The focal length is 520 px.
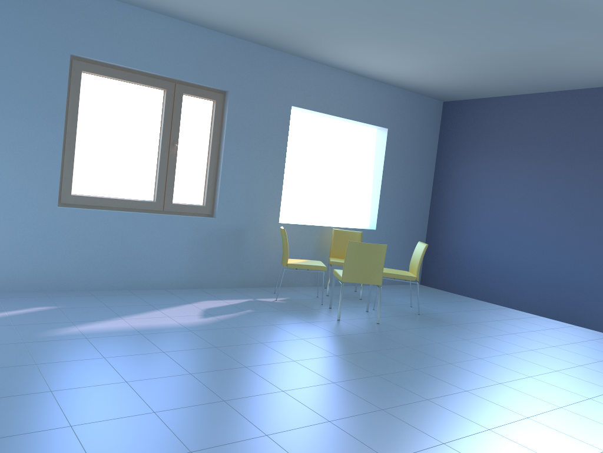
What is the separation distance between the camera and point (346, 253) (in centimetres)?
452

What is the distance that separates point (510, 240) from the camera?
20.2ft

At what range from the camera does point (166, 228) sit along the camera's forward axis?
4.93m

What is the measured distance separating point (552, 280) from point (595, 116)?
1787mm

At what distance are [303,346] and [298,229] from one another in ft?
7.74

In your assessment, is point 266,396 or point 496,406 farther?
point 496,406

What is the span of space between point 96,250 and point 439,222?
4.38 m

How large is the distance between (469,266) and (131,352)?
15.3 ft

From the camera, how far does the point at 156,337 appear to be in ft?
11.3

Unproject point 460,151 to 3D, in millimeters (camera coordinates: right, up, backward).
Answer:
(2062, 968, -6784)

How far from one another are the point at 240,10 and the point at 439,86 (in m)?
2.84

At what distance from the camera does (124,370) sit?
2.81 metres

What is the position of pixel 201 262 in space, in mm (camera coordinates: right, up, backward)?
(-991, -354, -5187)

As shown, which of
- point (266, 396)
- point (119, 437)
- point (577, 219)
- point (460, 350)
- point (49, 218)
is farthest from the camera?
point (577, 219)

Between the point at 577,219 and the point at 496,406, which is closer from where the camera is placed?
the point at 496,406

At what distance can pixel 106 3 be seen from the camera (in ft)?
14.4

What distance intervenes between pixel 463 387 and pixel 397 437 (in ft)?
3.13

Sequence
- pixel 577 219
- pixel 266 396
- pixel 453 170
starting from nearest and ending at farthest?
pixel 266 396 < pixel 577 219 < pixel 453 170

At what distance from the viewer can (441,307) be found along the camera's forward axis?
5.71 metres

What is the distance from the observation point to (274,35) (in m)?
4.91

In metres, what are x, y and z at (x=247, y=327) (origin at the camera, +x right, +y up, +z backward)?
(-0.41, -0.77, -3.96)

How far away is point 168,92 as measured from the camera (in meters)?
4.85

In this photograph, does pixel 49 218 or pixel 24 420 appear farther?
pixel 49 218
